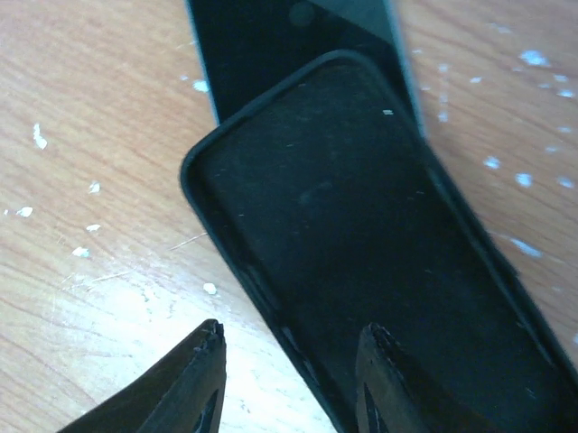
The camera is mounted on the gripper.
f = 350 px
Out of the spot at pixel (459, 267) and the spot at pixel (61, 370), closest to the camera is the spot at pixel (459, 267).
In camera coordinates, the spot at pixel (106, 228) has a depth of 0.143 metres.
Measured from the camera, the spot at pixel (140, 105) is 0.142 metres away.
